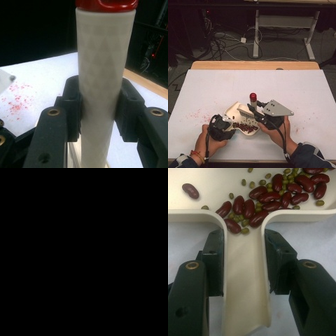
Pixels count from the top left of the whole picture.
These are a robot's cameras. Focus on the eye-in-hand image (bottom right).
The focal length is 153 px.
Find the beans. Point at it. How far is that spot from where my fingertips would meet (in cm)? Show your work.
Where the fingertips would meet: pixel (241, 245), depth ≈ 10.8 cm
Beans: pixel (269, 197), depth ≈ 10.6 cm
Ahead = object depth - fingertip depth = 10.6 - 10.8 = -0.2 cm
Right of the fingertips ≈ 1.9 cm
Down from the fingertips ≈ -3.3 cm
Distance = √(ahead² + right² + down²) = √((-0.2)² + 1.9² + (-3.3)²) = 3.8 cm
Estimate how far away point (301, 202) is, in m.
0.11
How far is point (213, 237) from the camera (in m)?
0.09
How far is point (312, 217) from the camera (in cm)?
9.7
